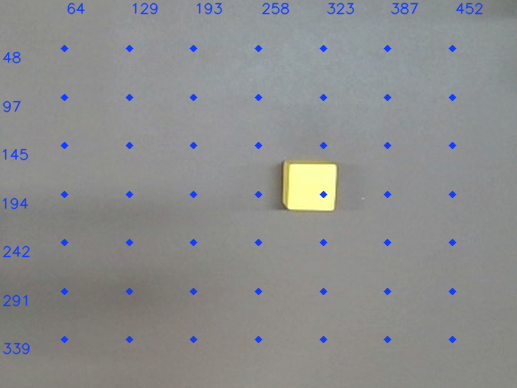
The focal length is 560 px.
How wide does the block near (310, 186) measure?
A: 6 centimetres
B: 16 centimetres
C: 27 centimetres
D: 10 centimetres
A
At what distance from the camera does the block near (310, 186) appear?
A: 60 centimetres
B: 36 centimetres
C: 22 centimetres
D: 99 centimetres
A
